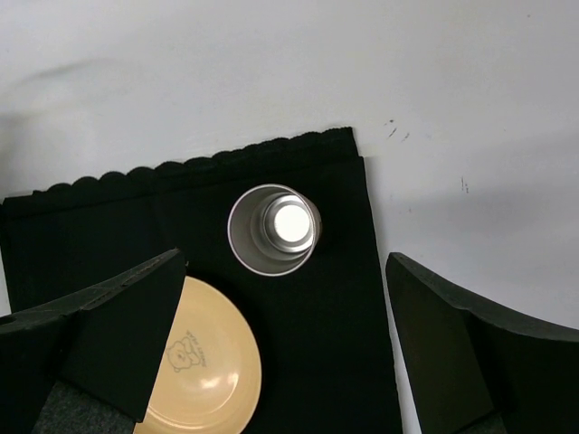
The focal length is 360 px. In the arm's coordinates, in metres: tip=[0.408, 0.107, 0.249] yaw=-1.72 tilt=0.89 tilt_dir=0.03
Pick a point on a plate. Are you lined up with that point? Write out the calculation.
Plate: at (208, 383)
Spot straight below the gripper: (339, 232)
Error right in the picture ≈ -0.147 m
Error up in the picture ≈ -0.172 m
Picture right, in the arm's axes = (cos(yaw), sin(yaw)) = (cos(-1.72), sin(-1.72)) = (-0.149, -0.989)
Picture up, in the arm's axes = (-sin(yaw), cos(yaw)) = (0.989, -0.149)
Move = error right * picture right + error up * picture up = -0.147 * (-0.149, -0.989) + (-0.172) * (0.989, -0.149) = (-0.148, 0.171) m
Target = tip + move = (0.408, 0.107) + (-0.148, 0.171) = (0.260, 0.278) m
Length of the move = sqrt((-0.148)^2 + 0.171^2) = 0.226 m
Lined up (within 0.02 m)? 0.226 >= 0.02, so no
